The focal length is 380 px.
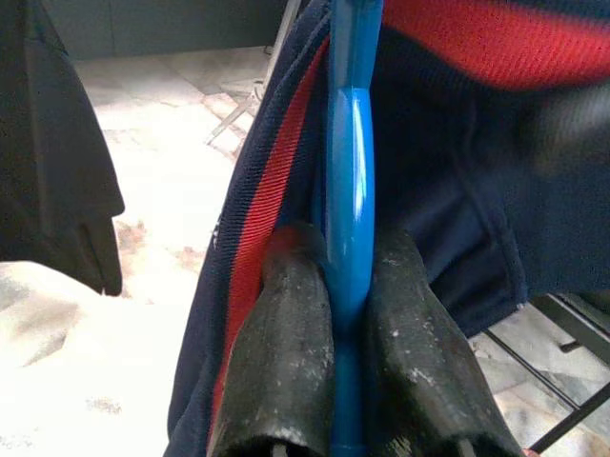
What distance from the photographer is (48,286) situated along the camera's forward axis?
84.6cm

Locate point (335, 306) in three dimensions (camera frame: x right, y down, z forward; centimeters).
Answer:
(0.5, 1.3, 6.8)

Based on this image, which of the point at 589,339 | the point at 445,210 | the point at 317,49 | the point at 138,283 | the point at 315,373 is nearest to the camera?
the point at 315,373

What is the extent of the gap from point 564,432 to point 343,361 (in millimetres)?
1026

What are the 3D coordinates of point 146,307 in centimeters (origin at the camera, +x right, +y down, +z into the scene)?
(-35.6, 17.4, 86.2)

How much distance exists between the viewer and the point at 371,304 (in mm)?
65

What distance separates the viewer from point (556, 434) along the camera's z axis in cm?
83.3

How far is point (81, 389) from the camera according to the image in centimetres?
74.5

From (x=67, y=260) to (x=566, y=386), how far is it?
1.267 meters

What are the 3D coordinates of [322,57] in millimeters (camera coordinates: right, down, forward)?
(4, -41, 91)

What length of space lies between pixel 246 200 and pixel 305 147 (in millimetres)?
21

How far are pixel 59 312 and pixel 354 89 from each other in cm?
94.1

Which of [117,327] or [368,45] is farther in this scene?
[117,327]

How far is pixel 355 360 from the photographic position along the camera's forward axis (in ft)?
0.216

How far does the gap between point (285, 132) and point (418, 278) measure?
5.2cm

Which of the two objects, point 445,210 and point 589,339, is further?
point 589,339

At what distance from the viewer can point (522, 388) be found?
100.1cm

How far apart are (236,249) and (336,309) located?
0.043 meters

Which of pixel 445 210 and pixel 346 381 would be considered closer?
pixel 346 381

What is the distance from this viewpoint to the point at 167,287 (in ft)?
2.953

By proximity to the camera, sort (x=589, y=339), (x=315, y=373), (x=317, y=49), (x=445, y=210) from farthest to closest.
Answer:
(x=589, y=339)
(x=445, y=210)
(x=317, y=49)
(x=315, y=373)

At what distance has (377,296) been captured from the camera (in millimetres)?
65

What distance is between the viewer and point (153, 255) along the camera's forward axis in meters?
0.937
